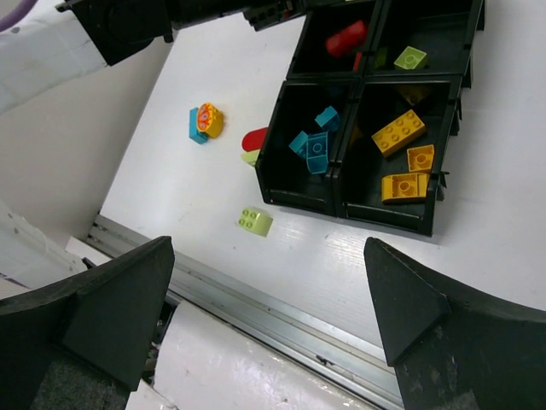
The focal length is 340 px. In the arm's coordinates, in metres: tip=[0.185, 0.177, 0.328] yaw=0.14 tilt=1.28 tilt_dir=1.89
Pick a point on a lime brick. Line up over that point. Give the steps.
Lime brick: at (410, 57)
Where the gripper would land: (407, 297)
Error right in the image ~ 0.049 m
Error up in the image ~ 0.319 m
Image right, in the arm's axes = (cos(yaw), sin(yaw)) = (cos(0.14), sin(0.14)) = (0.990, 0.140)
Image up, in the arm's axes = (-sin(yaw), cos(yaw)) = (-0.140, 0.990)
Move = error right * image right + error up * image up = 0.049 * (0.990, 0.140) + 0.319 * (-0.140, 0.990) = (0.004, 0.323) m
Goal = tip + move = (0.185, 0.177) + (0.004, 0.323) = (0.189, 0.500) m
Length of the move = sqrt(0.004**2 + 0.323**2) = 0.323 m
Already lined up (within 0.02 m)? 0.323 >= 0.02, so no
